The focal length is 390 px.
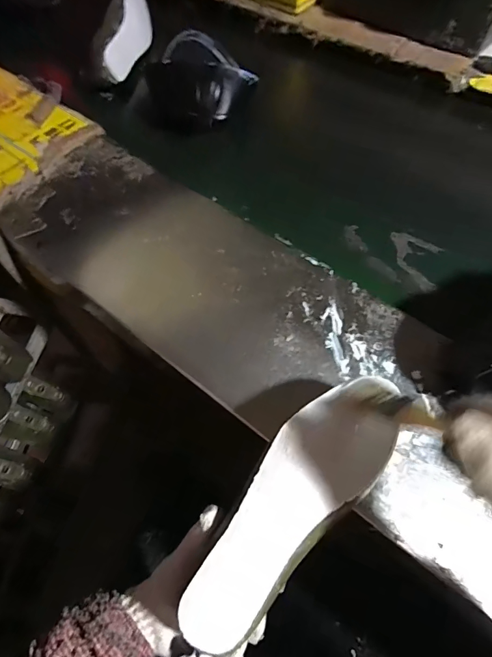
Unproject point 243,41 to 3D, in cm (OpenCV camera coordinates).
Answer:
(-0.6, -57.2, 81.8)

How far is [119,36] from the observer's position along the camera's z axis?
71.9 cm

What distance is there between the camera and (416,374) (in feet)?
1.374

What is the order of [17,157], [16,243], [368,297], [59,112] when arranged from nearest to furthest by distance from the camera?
[368,297], [16,243], [17,157], [59,112]

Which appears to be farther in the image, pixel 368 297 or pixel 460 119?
pixel 460 119

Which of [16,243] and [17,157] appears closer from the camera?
[16,243]

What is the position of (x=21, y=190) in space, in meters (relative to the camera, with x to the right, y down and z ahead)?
(-0.327, -0.200, 0.566)

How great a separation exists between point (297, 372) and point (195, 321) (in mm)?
127

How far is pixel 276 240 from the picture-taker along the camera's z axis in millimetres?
518

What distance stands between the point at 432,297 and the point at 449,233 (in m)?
0.308

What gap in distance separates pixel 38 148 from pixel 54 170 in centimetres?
5.5

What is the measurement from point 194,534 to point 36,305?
534mm

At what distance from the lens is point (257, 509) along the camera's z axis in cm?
29.6

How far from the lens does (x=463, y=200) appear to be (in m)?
0.715

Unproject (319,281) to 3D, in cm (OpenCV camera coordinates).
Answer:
(8.8, -5.6, 48.3)

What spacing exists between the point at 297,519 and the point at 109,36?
0.847 m

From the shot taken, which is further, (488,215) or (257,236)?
(488,215)

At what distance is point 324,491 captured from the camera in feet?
0.977

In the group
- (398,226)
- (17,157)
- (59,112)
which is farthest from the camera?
(398,226)

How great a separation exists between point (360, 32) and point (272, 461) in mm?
796

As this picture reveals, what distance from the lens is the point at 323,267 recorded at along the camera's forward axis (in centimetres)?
49.7

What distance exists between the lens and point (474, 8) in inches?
25.77

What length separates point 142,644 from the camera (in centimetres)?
29.8
